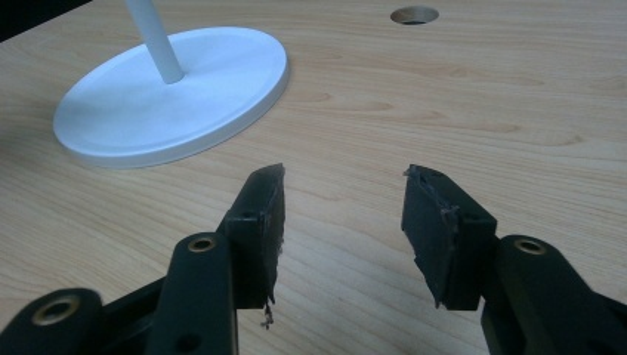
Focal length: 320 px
The distance between the lens and the spot at (105, 308) is 64 mm.
The distance between the lens and the spot at (550, 102) is 218 mm.
Measured from the camera, the spot at (488, 237) is 71 mm away.
Seen from the camera, the spot at (64, 170) lies at a depth of 240 mm.
Measured in 3D, the distance from the spot at (22, 201) to the spot at (64, 170) is 32 mm.
From the camera's viewpoint, the farther of the spot at (62, 52) and the spot at (299, 210) is the spot at (62, 52).
Measured from the camera, the spot at (22, 201) is 223 mm away.
